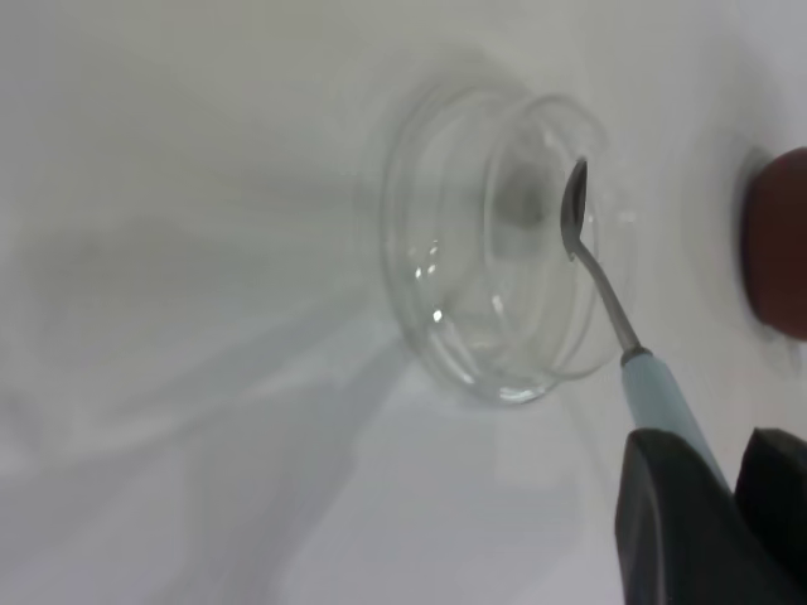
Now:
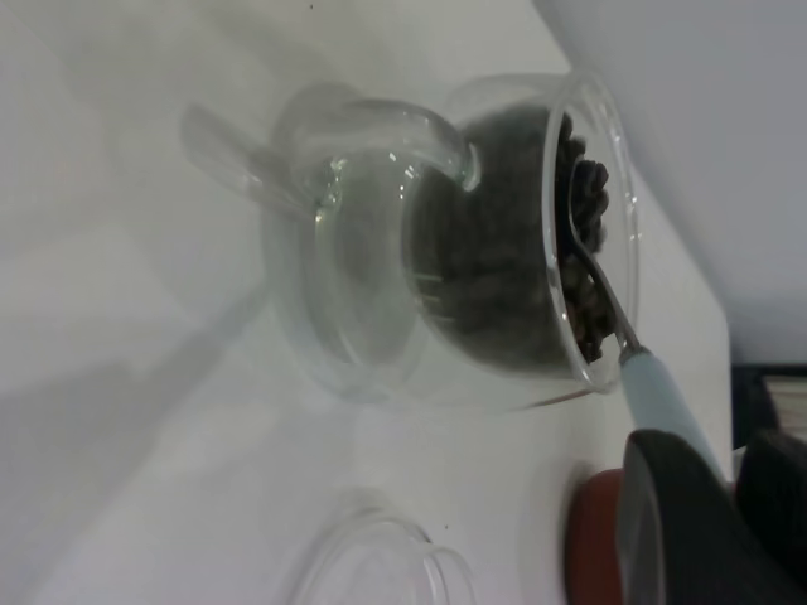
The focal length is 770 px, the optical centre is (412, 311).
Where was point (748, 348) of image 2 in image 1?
out of view
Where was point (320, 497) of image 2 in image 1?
[429, 37]
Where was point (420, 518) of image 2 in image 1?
[555, 115]
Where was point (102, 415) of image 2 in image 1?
out of view
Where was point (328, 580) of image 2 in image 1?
[445, 132]
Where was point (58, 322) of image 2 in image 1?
out of view
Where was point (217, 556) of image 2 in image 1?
[308, 46]
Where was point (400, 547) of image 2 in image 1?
[531, 135]
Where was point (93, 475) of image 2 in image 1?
out of view
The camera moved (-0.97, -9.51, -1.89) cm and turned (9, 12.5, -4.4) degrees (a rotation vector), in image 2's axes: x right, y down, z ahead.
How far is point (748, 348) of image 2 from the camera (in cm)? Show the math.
Match in image 1: out of view, so can't triangulate
Depth ~ 117.1 cm
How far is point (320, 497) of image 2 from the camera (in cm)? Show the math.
Match in image 1: (429, 37)
Lens distortion: small
Corrected for the turn = (429, 37) rotated by (-9, -12.5, 4.4) degrees = (278, 160)
Parallax in y = 160 - 497 = -337 px
Pixels from centre = 160 - 311 = -151 px
Depth = (focal length * move down - pixels from centre * move ahead) / parallax = (770 * (-9.51) - (-151) * (-1.89)) / (-337) = (-7322.7 - 285.39) / (-337) = -7608.09 / (-337) = 22.6 cm
